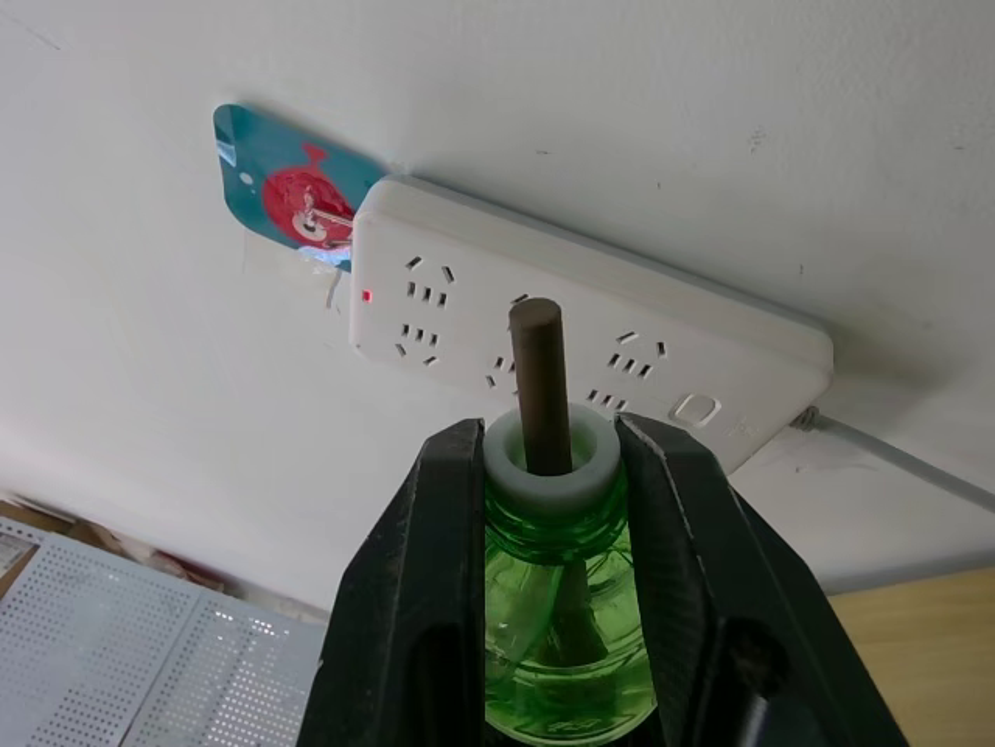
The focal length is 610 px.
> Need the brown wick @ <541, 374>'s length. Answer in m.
roughly 0.026 metres
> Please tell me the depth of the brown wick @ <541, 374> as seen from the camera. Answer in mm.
roughly 82 millimetres
